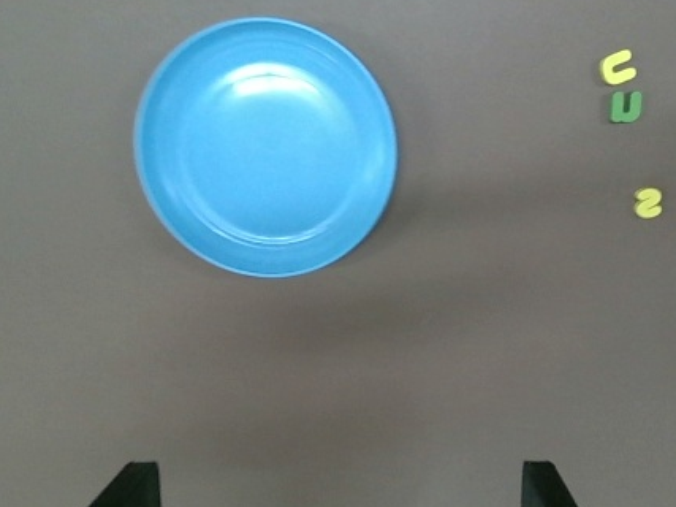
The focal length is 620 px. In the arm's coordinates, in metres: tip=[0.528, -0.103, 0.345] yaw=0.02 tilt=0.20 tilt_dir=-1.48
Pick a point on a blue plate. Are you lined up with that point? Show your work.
Blue plate: at (266, 148)
Where the gripper would land: (361, 200)
Offset right in the picture ≈ -0.074 m
Offset up in the picture ≈ 0.041 m
Picture right, in the arm's axes = (cos(yaw), sin(yaw)) = (cos(0.02), sin(0.02)) = (1.000, 0.020)
Picture up, in the arm's axes = (-sin(yaw), cos(yaw)) = (-0.020, 1.000)
Move = offset right × picture right + offset up × picture up = -0.074 × (1.000, 0.020) + 0.041 × (-0.020, 1.000) = (-0.075, 0.040) m
Goal = tip + move = (0.528, -0.103) + (-0.075, 0.040) = (0.453, -0.063) m
Distance to move = √((-0.075)² + 0.040²) = 0.085 m
Lined up (within 0.02 m)? 0.085 ≥ 0.02, so no
